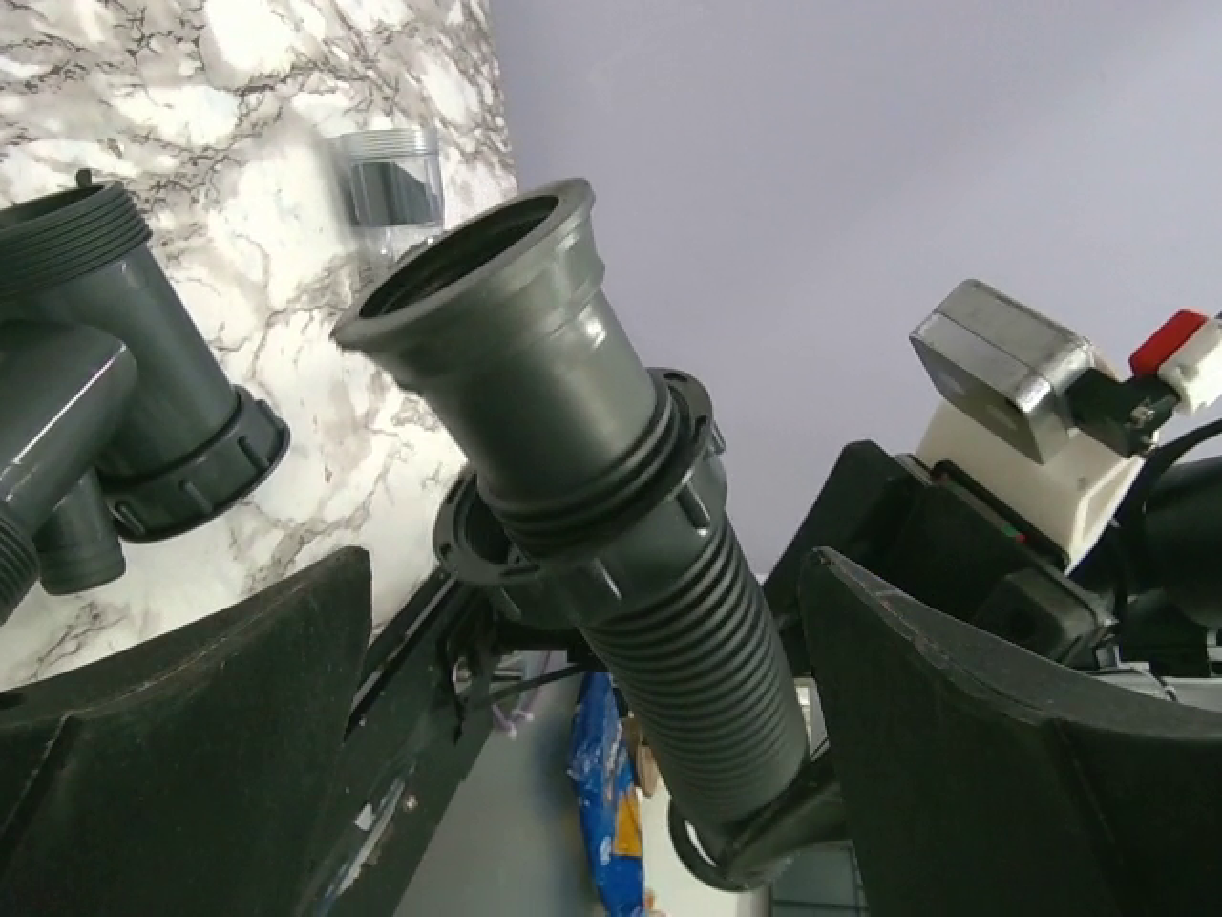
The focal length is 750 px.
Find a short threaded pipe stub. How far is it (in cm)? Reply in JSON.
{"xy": [394, 180], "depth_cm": 42.9}
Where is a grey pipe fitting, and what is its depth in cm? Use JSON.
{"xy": [96, 363], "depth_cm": 21.8}
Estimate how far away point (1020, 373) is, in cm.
18.5
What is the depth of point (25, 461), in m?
0.195
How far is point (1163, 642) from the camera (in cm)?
28.8
